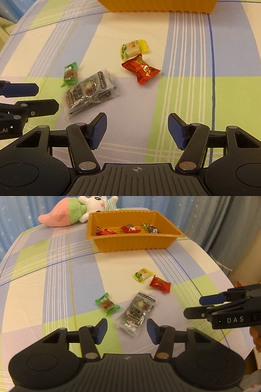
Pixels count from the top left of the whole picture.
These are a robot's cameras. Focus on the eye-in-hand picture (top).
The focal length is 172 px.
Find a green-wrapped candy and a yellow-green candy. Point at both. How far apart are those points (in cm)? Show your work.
Green-wrapped candy: at (70, 74), depth ~ 26.9 cm
Yellow-green candy: at (134, 50), depth ~ 26.2 cm
Gap across the image ~ 11.2 cm
Depth gap = 26.9 - 26.2 = 0.7 cm
Distance = sqrt(gap across the image**2 + depth gap**2) = sqrt(11.2**2 + 0.7**2) = 11.2 cm
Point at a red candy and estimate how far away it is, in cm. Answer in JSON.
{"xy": [140, 69], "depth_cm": 23.2}
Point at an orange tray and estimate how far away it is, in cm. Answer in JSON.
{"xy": [160, 0], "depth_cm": 27.7}
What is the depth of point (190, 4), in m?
0.265
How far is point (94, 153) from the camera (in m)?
0.198
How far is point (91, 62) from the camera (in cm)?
29.1
